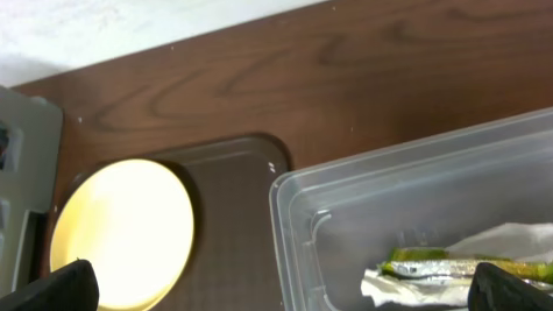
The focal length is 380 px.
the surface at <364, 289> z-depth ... 340 mm
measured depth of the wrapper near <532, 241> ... 318 mm
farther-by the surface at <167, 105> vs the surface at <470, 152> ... 175 mm
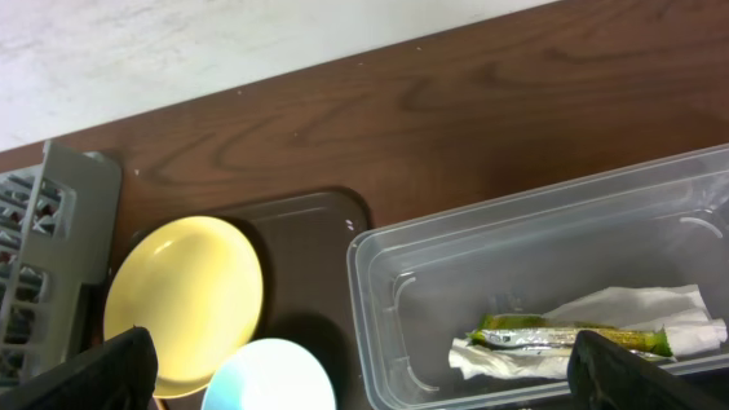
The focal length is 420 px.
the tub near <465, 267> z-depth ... 386 mm
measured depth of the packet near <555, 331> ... 314 mm
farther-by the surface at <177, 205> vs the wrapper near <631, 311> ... 179 mm
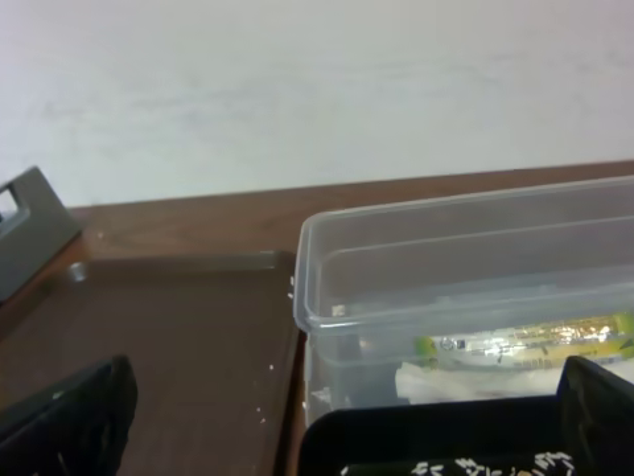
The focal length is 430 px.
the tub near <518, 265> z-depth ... 352 mm
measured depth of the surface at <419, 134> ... 569 mm
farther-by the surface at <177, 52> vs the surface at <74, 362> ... 171 mm
